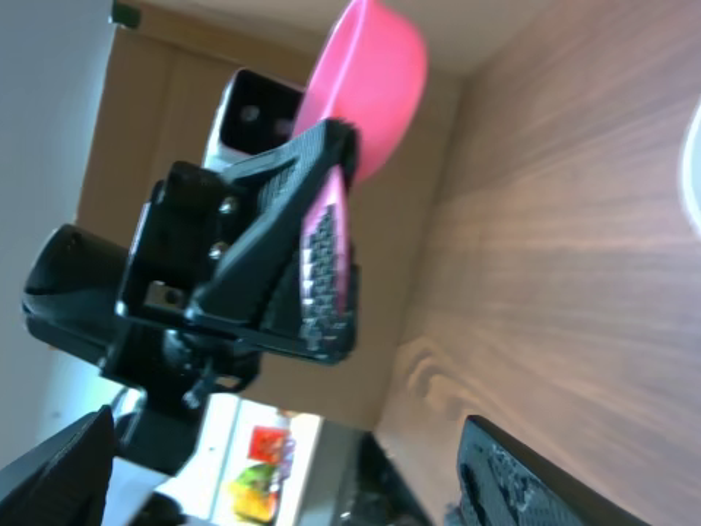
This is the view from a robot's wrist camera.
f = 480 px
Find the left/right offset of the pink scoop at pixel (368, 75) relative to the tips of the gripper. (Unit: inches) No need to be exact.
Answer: 1 in to the right
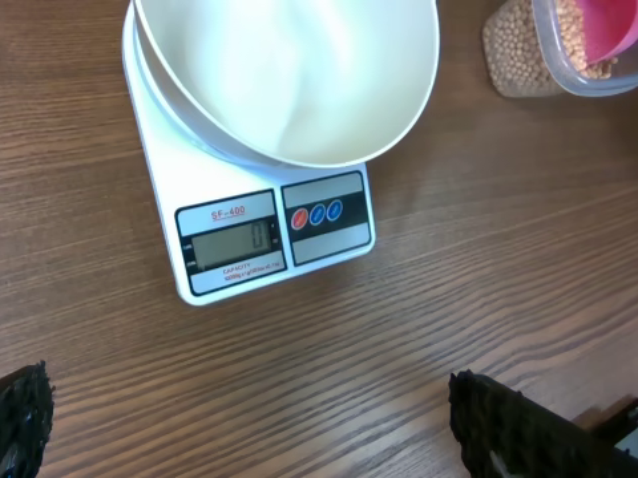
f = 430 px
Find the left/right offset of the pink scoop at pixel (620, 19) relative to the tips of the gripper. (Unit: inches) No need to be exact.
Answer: 11 in to the right
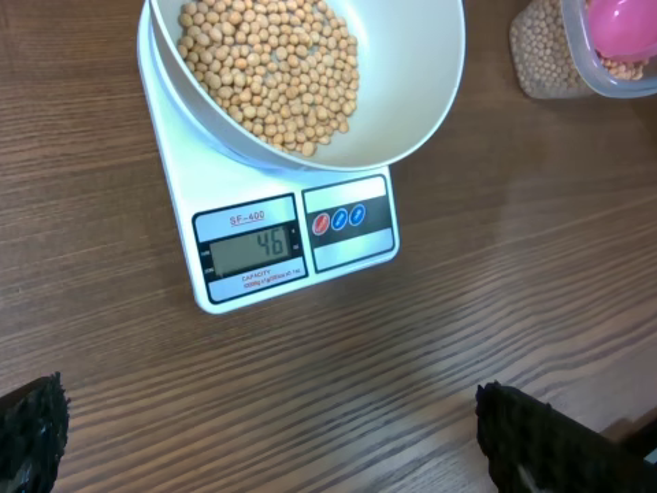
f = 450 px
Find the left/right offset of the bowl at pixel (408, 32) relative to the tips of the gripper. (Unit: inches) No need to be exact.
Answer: 3 in to the right
